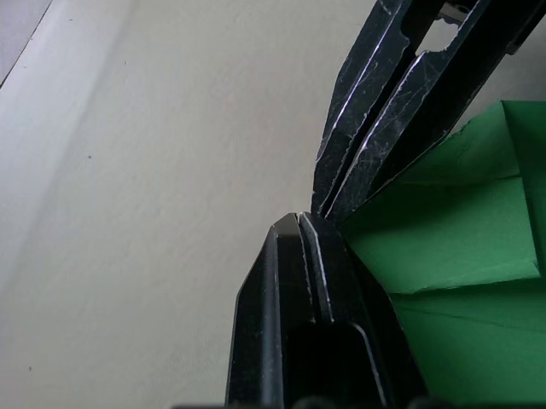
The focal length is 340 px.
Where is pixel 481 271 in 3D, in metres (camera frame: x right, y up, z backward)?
(0.050, -0.016, -0.080)

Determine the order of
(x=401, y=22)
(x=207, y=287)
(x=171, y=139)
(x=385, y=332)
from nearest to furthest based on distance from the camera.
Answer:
(x=385, y=332) → (x=401, y=22) → (x=207, y=287) → (x=171, y=139)

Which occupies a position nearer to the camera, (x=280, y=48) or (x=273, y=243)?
(x=273, y=243)

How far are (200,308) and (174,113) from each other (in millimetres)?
78

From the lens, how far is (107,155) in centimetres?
13.3

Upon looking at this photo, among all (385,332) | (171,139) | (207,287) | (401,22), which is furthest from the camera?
(171,139)

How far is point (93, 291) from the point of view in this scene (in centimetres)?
11.0

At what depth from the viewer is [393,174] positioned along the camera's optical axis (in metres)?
0.081

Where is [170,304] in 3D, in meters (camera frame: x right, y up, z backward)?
(-0.031, -0.031, -0.101)

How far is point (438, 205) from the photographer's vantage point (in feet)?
0.306

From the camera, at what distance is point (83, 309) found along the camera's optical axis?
0.355 feet

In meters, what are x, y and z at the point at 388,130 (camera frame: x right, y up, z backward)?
(0.027, 0.017, -0.079)

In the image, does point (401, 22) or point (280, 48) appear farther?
point (280, 48)

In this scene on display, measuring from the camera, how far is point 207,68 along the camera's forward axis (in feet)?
0.464

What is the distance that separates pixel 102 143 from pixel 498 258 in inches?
5.57

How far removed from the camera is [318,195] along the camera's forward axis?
94 mm

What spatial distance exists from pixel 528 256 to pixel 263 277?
6.2 centimetres

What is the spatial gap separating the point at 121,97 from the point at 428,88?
4.91 inches

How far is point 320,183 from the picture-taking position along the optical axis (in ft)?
0.304

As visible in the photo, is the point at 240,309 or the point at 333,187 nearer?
the point at 240,309

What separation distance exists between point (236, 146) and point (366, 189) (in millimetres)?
55

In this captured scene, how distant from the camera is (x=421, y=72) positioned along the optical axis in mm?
74
